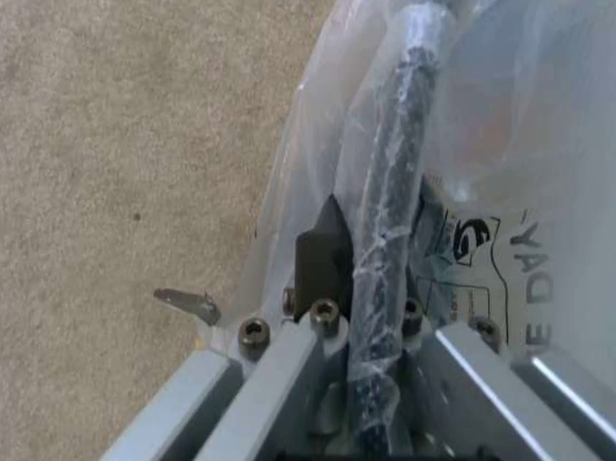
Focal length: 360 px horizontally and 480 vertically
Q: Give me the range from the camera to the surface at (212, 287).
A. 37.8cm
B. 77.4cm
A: A
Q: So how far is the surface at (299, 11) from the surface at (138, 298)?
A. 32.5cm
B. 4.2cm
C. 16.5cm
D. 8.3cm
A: A
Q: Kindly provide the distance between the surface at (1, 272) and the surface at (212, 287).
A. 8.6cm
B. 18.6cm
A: B
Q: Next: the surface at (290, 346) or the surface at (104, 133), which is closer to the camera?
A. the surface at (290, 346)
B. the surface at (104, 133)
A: A
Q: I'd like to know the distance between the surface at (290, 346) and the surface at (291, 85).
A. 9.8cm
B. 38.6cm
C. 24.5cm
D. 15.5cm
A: B
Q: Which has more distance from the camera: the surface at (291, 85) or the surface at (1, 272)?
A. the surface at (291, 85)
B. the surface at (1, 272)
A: A
